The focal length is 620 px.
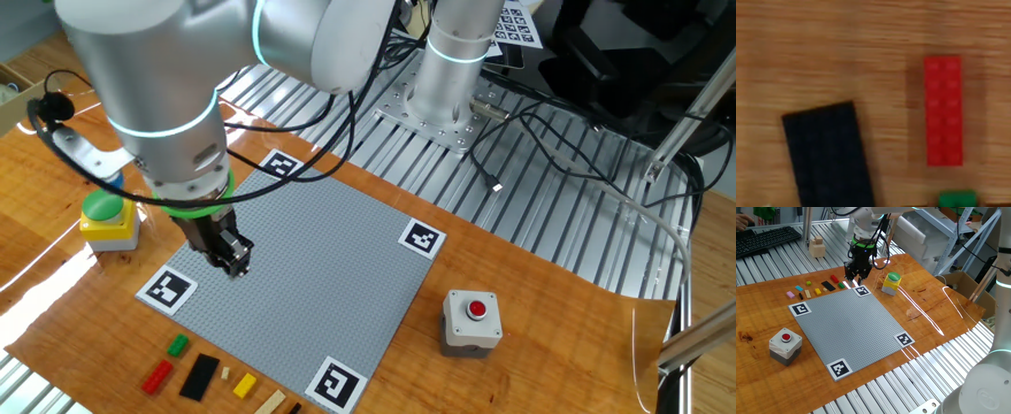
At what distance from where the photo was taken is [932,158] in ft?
0.877

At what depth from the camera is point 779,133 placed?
28.8 cm

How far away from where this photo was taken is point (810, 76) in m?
0.282

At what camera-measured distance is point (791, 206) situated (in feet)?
0.959

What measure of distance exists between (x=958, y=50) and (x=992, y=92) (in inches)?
0.96

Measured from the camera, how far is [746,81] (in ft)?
0.943

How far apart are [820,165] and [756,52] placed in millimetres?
58

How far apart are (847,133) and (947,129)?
1.76 inches

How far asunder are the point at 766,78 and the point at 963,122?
90 millimetres

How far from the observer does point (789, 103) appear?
11.24 inches

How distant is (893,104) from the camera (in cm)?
27.9

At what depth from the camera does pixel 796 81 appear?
28.4cm

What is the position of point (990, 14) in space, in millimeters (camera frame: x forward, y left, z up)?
(266, -51, 39)

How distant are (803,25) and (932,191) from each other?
0.094 m

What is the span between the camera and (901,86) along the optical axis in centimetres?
27.7

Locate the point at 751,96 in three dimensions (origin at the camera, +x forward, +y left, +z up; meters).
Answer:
(0.288, 0.054, 0.003)

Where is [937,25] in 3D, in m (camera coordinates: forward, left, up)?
(0.270, -0.028, 0.034)
